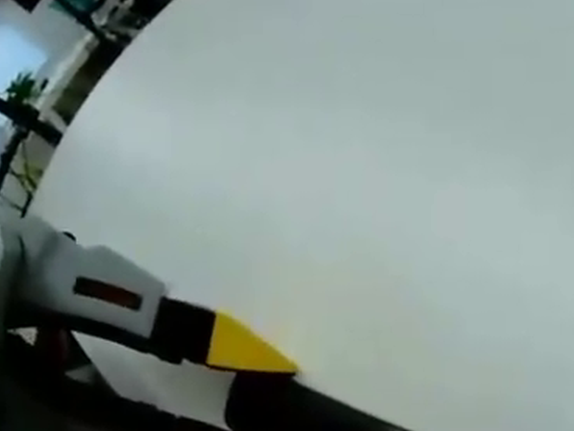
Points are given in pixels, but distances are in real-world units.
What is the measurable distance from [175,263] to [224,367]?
0.372ft

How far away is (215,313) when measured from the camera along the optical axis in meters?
0.12

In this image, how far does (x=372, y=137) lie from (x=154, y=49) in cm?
47.9

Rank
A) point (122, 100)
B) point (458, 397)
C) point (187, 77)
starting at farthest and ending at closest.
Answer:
point (122, 100)
point (187, 77)
point (458, 397)

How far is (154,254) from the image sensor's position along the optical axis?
232 mm

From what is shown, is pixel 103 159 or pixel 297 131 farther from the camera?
pixel 103 159

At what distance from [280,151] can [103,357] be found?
0.682ft

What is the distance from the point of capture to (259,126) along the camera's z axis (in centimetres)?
23.5

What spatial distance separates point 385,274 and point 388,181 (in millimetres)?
51

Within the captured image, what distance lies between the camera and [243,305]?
17.5 cm

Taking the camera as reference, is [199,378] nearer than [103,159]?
Yes

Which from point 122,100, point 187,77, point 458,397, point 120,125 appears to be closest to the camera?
point 458,397

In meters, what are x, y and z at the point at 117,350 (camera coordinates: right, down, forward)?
(-0.135, 0.092, 0.214)

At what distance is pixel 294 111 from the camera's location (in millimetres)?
225

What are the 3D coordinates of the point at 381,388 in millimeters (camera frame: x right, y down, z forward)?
(40, 74, 124)

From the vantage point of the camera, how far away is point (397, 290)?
0.14m

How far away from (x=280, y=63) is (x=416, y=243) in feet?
0.66

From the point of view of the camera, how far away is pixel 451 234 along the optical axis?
13.9 centimetres

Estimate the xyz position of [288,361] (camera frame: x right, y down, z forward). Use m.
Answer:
(-0.001, 0.066, 0.140)

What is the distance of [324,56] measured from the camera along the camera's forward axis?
0.24 metres

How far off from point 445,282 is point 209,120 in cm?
22.7

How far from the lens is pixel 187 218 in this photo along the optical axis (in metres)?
0.23

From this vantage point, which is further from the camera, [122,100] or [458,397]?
[122,100]
